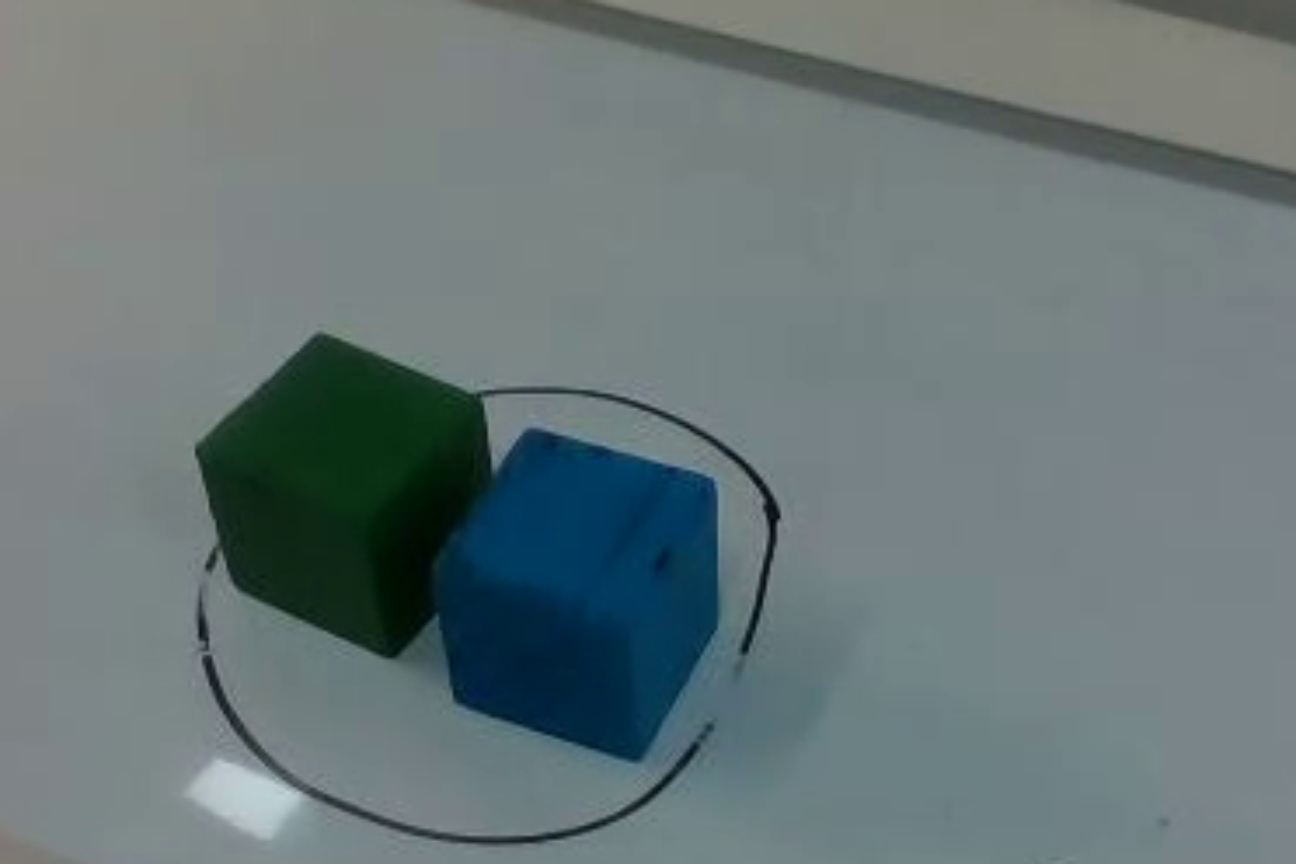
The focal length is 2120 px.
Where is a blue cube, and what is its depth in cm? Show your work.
Location: (573, 587)
Opposite edges: (532, 731), (625, 453)
Size in the image = √((625 − 532)² + (731 − 453)²) = 293 px
Physical size ≈ 6.8 cm
Depth = focal length × physical size ÷ size in the image = 2120 × 6.8 ÷ 293 = 49.2 cm
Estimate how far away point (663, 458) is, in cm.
56.7
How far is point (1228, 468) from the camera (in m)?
0.559
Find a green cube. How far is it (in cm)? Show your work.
Location: (346, 492)
Opposite edges: (282, 608), (384, 360)
Size in the image = √((384 − 282)² + (608 − 360)²) = 268 px
Physical size ≈ 6.5 cm
Depth = focal length × physical size ÷ size in the image = 2120 × 6.5 ÷ 268 = 51.4 cm
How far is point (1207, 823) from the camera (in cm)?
48.2
